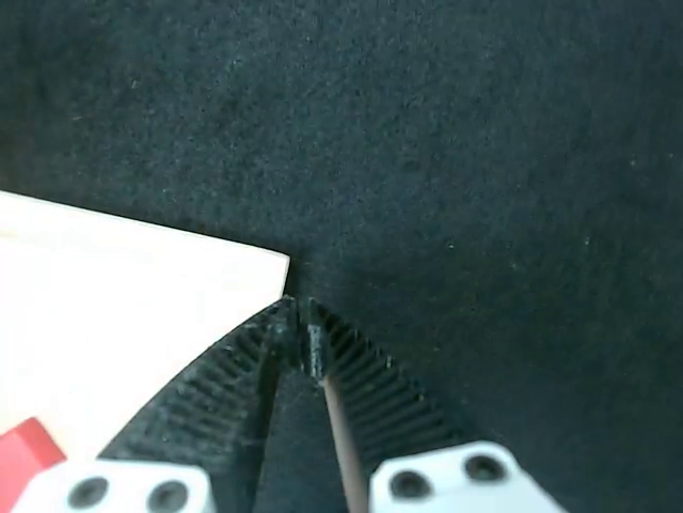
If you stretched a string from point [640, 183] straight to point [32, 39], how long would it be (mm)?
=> 180
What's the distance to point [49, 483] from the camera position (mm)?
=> 73
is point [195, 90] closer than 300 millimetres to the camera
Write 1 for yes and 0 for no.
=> 1
